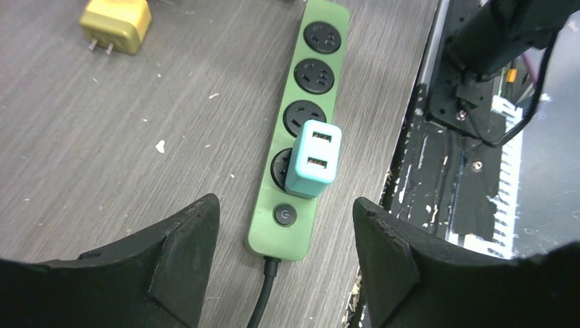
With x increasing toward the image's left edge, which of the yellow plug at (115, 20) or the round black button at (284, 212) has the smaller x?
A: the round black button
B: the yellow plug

A

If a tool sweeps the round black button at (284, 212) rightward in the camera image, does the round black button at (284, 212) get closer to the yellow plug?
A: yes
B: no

B

